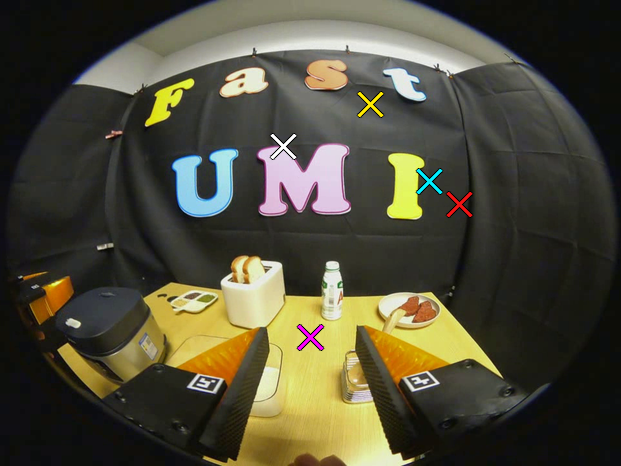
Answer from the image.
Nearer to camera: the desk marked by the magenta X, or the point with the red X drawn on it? The desk marked by the magenta X.
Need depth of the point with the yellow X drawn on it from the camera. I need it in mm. 730 millimeters.
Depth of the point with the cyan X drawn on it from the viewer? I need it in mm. 770 millimeters.
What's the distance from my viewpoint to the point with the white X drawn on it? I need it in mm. 762 millimeters.
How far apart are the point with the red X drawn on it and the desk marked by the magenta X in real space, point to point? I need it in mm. 880 millimeters.
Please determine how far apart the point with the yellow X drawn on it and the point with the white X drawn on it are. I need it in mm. 452 millimeters.
